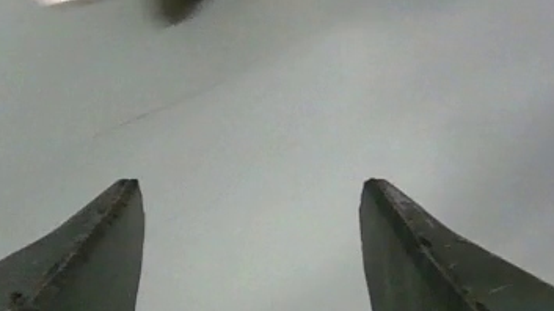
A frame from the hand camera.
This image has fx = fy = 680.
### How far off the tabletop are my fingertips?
The drop is 0.159 m.

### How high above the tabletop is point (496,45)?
It's 0.000 m up.

